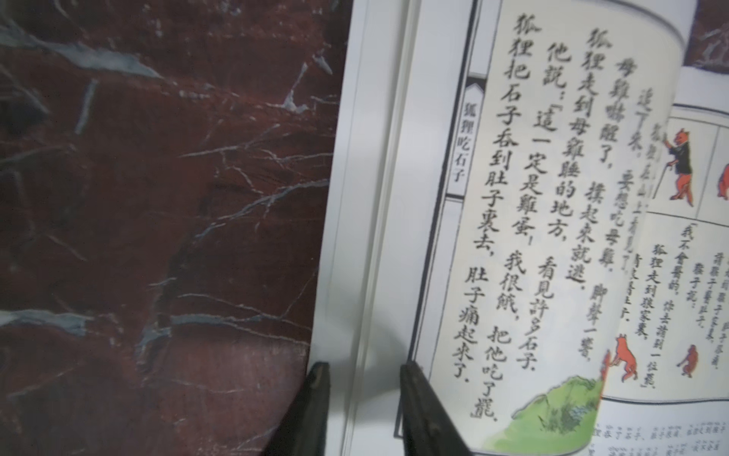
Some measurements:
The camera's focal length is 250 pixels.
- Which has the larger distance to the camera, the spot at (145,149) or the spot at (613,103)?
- The spot at (145,149)
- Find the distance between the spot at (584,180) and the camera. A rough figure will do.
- Roughly 9 centimetres
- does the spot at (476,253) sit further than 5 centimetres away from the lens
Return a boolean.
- True
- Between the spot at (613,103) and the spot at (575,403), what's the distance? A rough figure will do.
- Roughly 11 centimetres
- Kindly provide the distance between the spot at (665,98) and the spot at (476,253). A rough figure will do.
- Roughly 8 centimetres
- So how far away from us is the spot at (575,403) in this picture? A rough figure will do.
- Roughly 10 centimetres
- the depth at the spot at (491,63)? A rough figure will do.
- Roughly 9 centimetres
